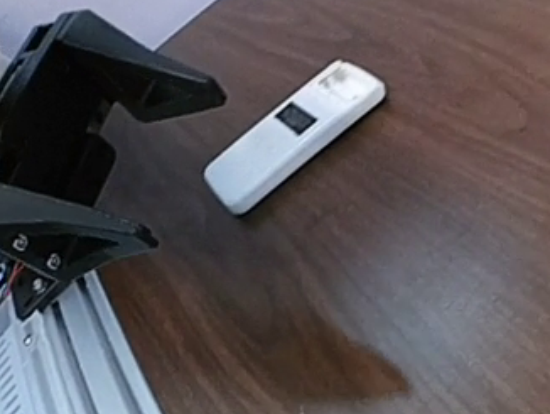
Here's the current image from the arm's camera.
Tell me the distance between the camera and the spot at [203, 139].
46.2 centimeters

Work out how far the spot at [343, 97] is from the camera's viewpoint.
37.9 centimeters

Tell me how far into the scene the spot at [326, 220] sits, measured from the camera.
33.9 centimeters

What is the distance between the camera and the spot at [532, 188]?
28.3 centimeters

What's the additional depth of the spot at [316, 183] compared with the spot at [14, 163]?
13.2 centimeters

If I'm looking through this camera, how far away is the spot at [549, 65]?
33.2 centimeters

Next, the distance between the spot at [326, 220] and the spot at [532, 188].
12.1 centimeters

